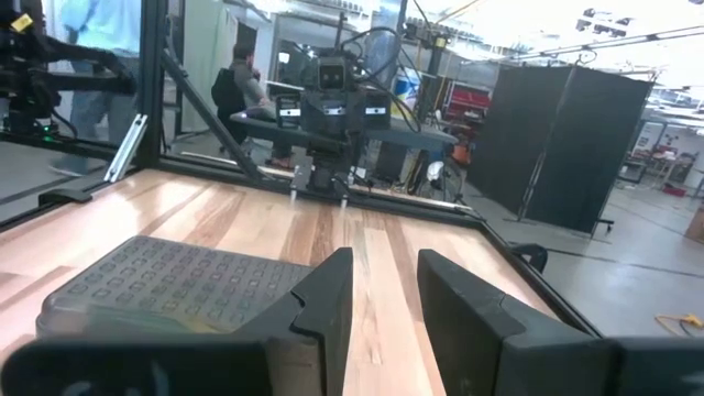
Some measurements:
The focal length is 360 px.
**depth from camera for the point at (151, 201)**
About 586 millimeters.

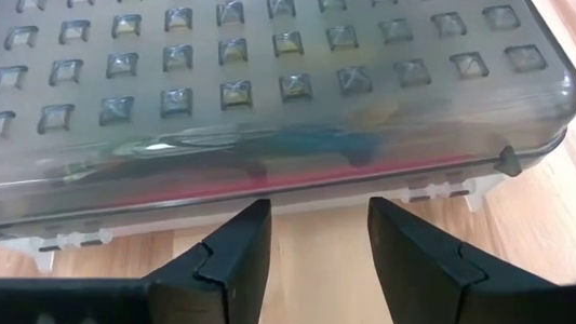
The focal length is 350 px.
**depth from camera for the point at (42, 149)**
About 95 millimeters.

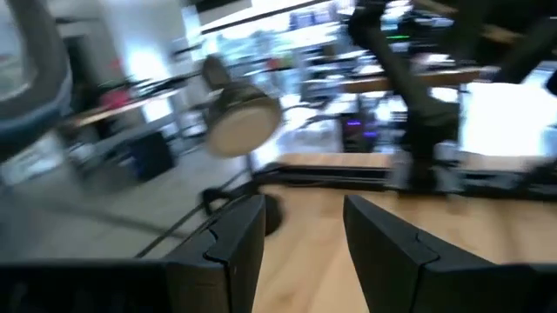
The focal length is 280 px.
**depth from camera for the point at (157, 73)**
About 4027 millimeters.

